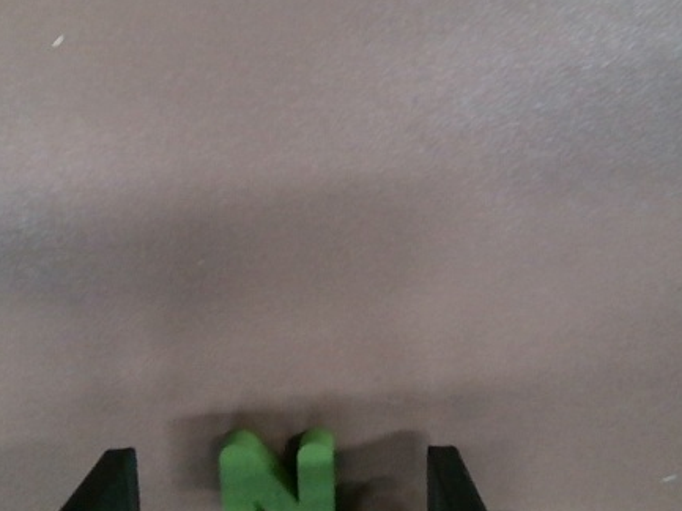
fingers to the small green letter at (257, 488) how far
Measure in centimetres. 1.0
